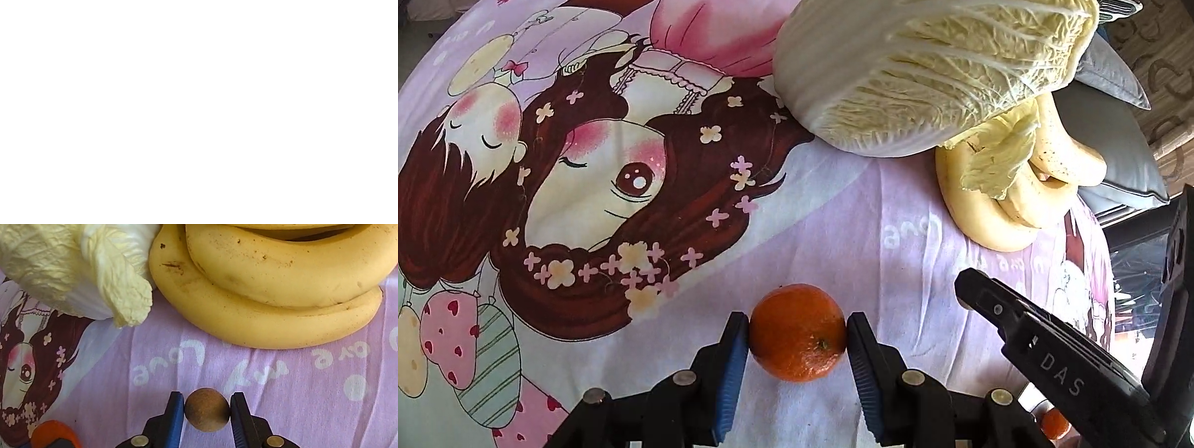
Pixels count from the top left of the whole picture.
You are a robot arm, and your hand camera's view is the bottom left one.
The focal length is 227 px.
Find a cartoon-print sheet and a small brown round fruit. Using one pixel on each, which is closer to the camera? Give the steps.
Cartoon-print sheet: pixel (311, 373), depth ≈ 13.8 cm
Small brown round fruit: pixel (206, 414), depth ≈ 11.5 cm
Compare the depths: 11.5 < 13.8
Closer: small brown round fruit
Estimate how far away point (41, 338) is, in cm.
19.6
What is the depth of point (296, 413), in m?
0.130
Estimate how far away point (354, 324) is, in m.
0.130
